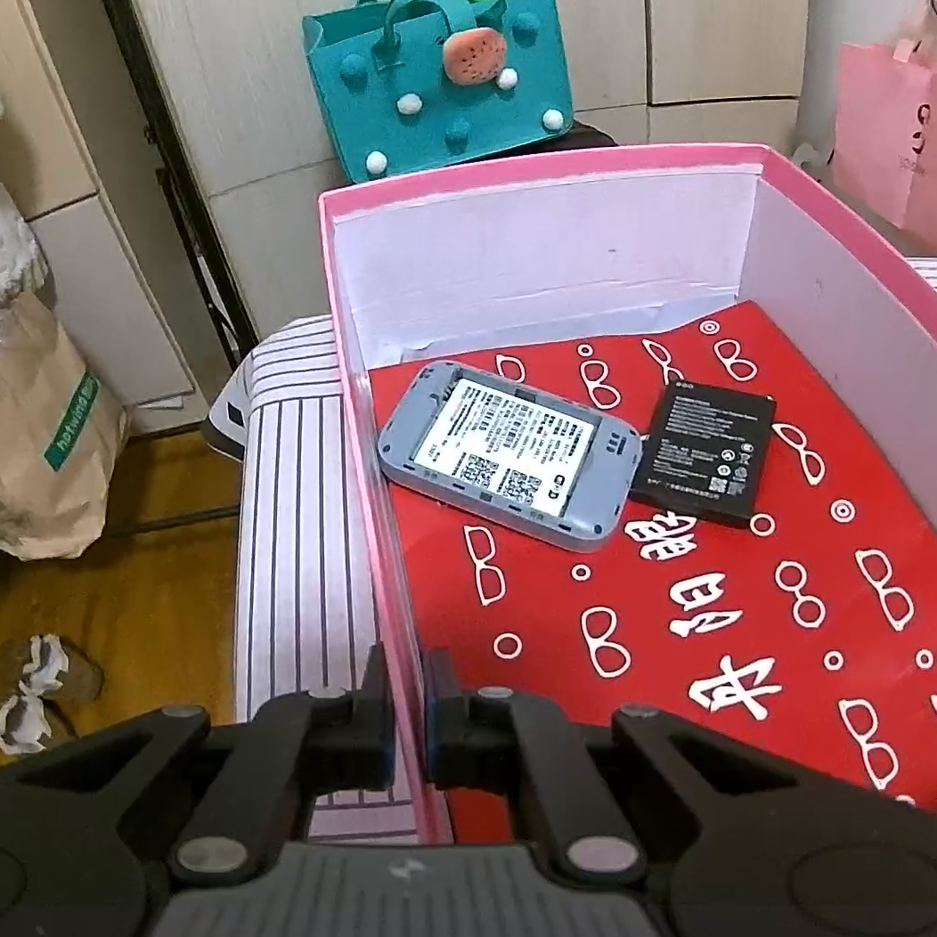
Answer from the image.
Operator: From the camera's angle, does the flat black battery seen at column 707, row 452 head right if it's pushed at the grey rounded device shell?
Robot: No
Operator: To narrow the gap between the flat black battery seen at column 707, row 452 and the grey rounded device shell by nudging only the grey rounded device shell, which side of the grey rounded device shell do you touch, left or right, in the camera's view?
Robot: Left
